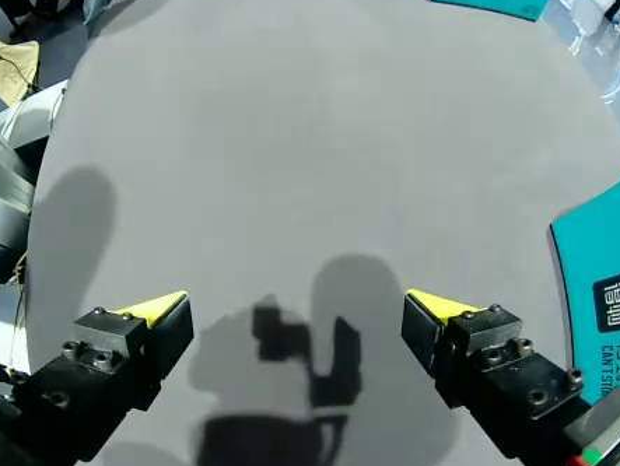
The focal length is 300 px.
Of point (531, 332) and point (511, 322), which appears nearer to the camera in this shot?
point (511, 322)

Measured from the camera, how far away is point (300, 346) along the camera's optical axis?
0.753 feet

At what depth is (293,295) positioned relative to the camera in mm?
241

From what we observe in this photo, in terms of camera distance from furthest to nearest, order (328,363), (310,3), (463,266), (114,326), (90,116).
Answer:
(310,3) → (90,116) → (463,266) → (328,363) → (114,326)

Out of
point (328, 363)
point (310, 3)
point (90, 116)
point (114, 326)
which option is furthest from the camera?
point (310, 3)

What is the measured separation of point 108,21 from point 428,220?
616mm

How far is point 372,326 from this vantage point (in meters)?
0.23

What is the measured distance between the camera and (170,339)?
89 millimetres

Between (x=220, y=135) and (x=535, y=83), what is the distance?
0.47 meters

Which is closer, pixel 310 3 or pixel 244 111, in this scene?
pixel 244 111

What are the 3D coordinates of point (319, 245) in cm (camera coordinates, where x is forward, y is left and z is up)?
(25.3, -0.8, -1.1)

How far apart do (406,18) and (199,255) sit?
0.43m

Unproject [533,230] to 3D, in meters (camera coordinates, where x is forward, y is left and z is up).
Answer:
(0.257, -0.244, -0.007)

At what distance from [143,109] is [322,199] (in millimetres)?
238

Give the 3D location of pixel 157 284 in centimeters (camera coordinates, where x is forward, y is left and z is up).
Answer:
(23.8, 13.5, -5.0)

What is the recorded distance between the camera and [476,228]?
10.15 inches

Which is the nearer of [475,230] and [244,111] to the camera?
[475,230]

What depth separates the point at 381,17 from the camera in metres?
0.34

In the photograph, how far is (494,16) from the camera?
1.206ft

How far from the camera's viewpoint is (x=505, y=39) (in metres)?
0.34

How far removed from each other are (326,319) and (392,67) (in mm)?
293

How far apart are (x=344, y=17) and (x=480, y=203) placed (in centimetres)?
31.1

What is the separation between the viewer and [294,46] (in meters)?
0.32
